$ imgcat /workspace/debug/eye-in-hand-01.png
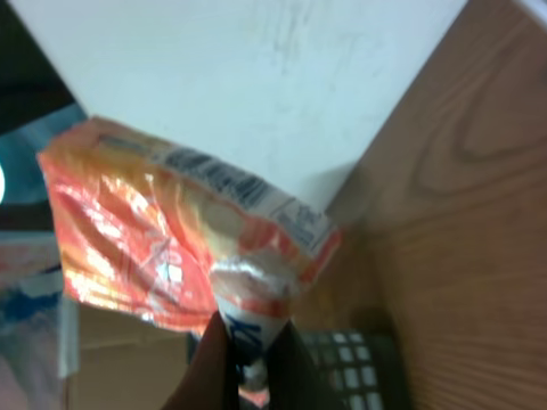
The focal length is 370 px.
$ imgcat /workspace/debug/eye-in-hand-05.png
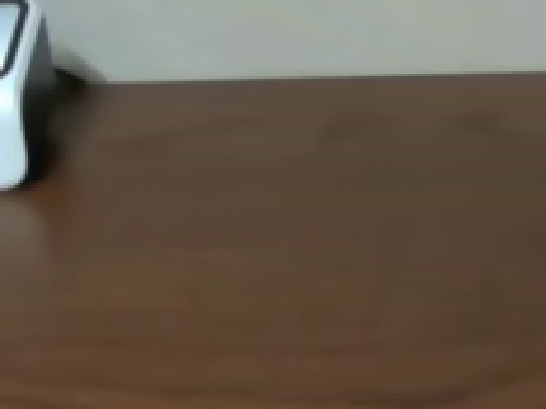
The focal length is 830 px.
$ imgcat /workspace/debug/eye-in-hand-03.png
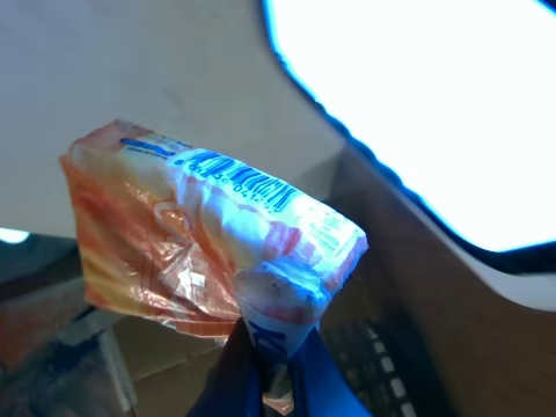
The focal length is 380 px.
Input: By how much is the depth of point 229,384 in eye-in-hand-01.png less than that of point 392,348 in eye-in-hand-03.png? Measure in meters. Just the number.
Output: 0.467
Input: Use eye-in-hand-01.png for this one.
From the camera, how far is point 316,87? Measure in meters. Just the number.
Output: 0.348
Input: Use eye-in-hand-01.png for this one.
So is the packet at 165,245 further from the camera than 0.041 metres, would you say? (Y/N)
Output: Y
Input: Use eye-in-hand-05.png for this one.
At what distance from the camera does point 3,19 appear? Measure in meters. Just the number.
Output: 0.501
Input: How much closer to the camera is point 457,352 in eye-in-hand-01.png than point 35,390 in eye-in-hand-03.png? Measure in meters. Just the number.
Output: 0.478
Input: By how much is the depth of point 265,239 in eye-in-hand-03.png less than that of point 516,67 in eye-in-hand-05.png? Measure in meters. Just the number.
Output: 0.503
